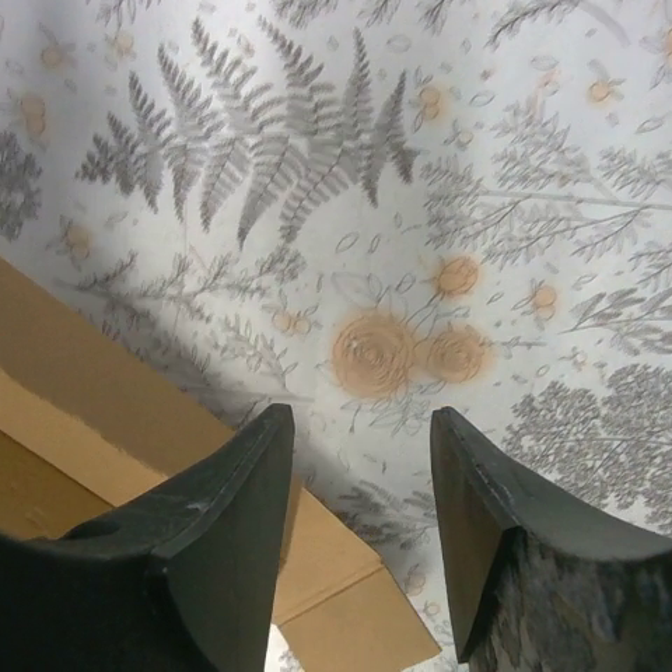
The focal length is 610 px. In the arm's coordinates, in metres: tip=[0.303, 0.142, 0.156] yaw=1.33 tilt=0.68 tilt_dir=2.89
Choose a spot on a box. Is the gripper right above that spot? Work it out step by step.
Box: pixel (23, 426)
Spot straight below the gripper: (361, 320)
Gap right in the picture ~ -0.152 m
Gap up in the picture ~ -0.042 m
Picture right, in the arm's axes = (cos(yaw), sin(yaw)) = (cos(1.33), sin(1.33)) = (0.238, 0.971)
Picture up, in the arm's axes = (-sin(yaw), cos(yaw)) = (-0.971, 0.238)
Move = gap right * picture right + gap up * picture up = -0.152 * (0.238, 0.971) + (-0.042) * (-0.971, 0.238) = (0.005, -0.158) m
Goal = tip + move = (0.303, 0.142) + (0.005, -0.158) = (0.308, -0.016) m
Distance to move = sqrt(0.005**2 + (-0.158)**2) = 0.158 m
Lined up (within 0.02 m)? 0.158 >= 0.02, so no
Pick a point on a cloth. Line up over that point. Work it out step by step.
Cloth: pixel (521, 210)
Spot straight below the gripper: (361, 320)
Gap right in the picture ~ 0.077 m
Gap up in the picture ~ 0.053 m
Picture right, in the arm's axes = (cos(yaw), sin(yaw)) = (cos(1.33), sin(1.33)) = (0.238, 0.971)
Picture up, in the arm's axes = (-sin(yaw), cos(yaw)) = (-0.971, 0.238)
Move = gap right * picture right + gap up * picture up = 0.077 * (0.238, 0.971) + 0.053 * (-0.971, 0.238) = (-0.033, 0.087) m
Goal = tip + move = (0.303, 0.142) + (-0.033, 0.087) = (0.270, 0.229) m
Distance to move = sqrt((-0.033)**2 + 0.087**2) = 0.093 m
Lined up before the move (within 0.02 m)? 0.093 >= 0.02, so no
